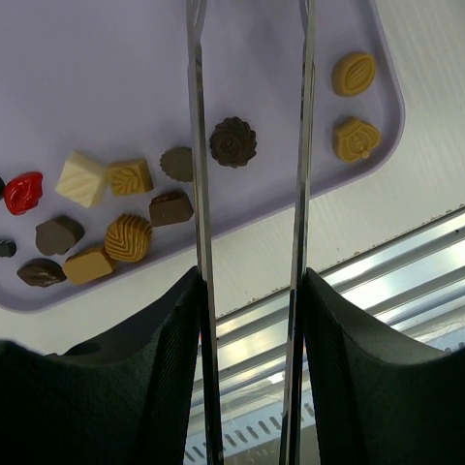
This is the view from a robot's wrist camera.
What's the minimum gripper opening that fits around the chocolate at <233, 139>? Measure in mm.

Around 27 millimeters

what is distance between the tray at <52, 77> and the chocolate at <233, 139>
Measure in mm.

Around 113 millimeters

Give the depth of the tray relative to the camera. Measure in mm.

Around 220 millimeters

